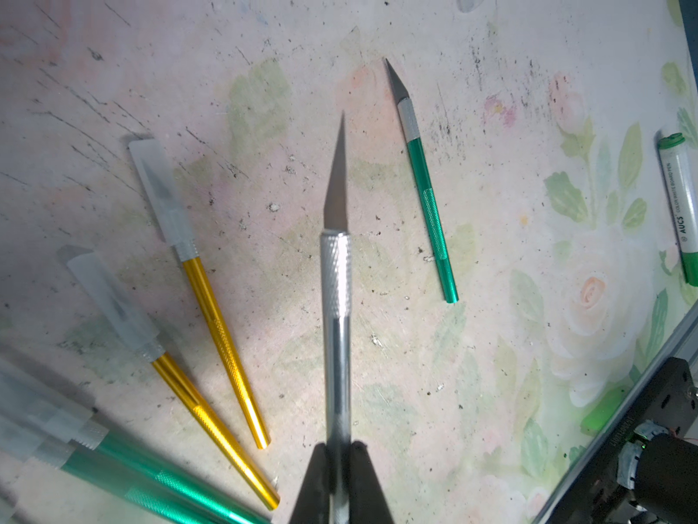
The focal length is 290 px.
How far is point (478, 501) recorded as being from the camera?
20.2cm

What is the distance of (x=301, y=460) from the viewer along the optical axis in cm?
15.2

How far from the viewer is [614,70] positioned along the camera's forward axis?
0.24 metres

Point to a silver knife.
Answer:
(336, 290)

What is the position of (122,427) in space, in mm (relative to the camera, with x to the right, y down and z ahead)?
(-98, 67, 121)

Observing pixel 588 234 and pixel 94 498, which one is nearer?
pixel 94 498

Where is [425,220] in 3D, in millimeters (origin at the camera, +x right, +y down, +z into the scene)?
(45, -22, 176)

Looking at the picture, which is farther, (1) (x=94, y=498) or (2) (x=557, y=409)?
(2) (x=557, y=409)

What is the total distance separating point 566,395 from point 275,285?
243 millimetres

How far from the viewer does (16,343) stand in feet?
0.35

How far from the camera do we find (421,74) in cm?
17.2

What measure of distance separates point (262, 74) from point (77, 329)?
130 millimetres

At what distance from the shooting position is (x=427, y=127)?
0.575 feet

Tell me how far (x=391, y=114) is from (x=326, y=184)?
5.4 centimetres

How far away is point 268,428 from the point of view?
14.6 cm

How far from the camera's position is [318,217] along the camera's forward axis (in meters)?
0.15

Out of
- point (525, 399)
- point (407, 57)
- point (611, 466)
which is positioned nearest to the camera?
point (407, 57)

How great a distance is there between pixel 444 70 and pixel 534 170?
0.297 ft
